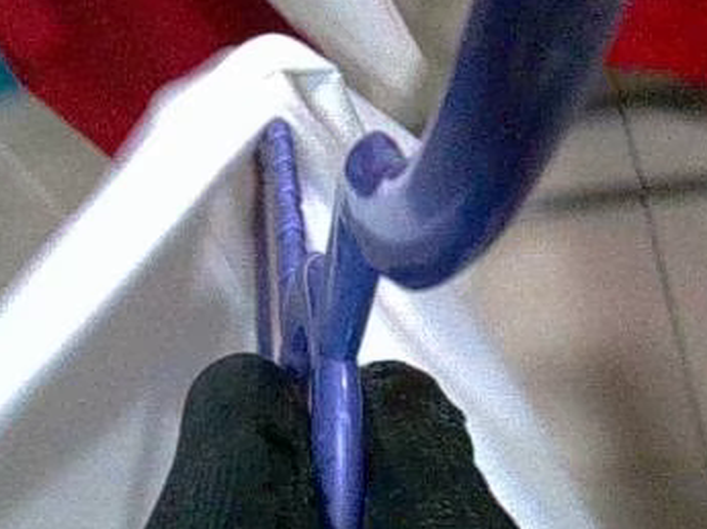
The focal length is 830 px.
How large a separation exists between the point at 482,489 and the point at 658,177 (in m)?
0.97

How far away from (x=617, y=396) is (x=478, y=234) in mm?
850

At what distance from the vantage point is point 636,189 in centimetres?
98.0

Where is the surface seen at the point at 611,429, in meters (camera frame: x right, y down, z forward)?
(0.252, 0.165, 0.848)

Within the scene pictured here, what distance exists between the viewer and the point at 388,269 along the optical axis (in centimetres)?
6.3

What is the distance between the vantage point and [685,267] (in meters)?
0.91

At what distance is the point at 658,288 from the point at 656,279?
0.01m

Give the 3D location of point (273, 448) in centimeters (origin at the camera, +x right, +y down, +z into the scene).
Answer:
(-0.7, 1.6, 7.0)

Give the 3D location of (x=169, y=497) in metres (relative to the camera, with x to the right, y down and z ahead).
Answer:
(-0.016, 0.020, 0.068)

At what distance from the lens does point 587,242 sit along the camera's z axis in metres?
0.96

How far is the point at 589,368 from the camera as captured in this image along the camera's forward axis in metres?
0.89

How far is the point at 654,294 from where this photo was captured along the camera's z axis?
0.91 m

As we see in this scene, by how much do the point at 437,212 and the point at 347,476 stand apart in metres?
0.03

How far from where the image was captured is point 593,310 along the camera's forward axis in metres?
0.92

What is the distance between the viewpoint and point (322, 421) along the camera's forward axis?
0.251 ft

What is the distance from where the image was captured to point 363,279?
0.08m
